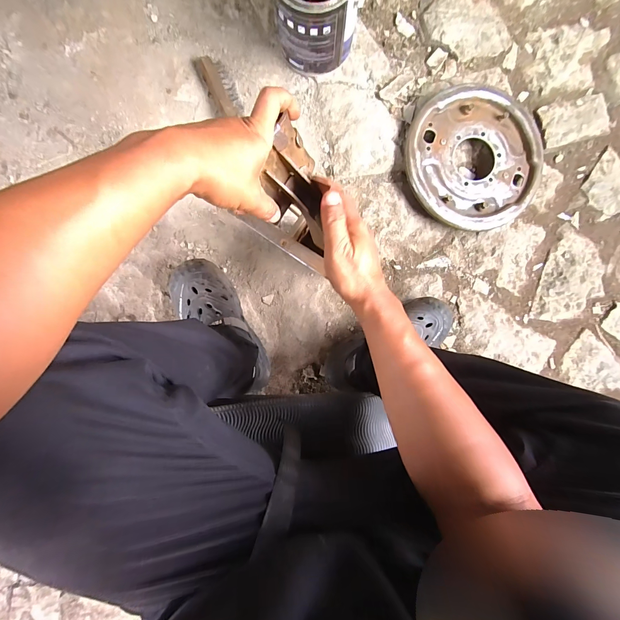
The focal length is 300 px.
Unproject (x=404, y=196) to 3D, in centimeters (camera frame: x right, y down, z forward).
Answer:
(20.5, -24.9, 66.4)

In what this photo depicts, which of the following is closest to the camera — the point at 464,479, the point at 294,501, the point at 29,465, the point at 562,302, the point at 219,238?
the point at 29,465

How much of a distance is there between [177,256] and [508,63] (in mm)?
843

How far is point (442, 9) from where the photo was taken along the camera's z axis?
0.662 m

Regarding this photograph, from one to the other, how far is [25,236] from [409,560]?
1.301ft

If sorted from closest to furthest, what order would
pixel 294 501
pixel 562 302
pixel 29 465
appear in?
pixel 29 465 → pixel 294 501 → pixel 562 302

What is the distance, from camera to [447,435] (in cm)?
26.2

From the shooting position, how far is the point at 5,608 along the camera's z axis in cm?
57.5

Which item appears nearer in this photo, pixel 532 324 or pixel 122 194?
pixel 122 194

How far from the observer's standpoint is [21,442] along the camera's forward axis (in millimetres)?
171

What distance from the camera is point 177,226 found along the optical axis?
62.5 centimetres

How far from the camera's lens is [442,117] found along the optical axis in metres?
0.639

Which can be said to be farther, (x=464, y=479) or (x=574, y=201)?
(x=574, y=201)

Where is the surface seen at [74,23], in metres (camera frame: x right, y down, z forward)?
(-0.443, -0.539, 0.573)

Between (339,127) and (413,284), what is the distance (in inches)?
14.36

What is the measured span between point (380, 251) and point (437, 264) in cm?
13.5

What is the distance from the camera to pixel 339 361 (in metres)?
0.581

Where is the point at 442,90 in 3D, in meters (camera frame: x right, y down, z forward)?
(0.285, -0.471, 0.654)

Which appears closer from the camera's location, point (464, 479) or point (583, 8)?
point (464, 479)

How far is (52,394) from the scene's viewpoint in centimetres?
18.0

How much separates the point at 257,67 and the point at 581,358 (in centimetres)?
96.1

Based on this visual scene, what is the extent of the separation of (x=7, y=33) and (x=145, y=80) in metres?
0.255

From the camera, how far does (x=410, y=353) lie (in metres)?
0.293
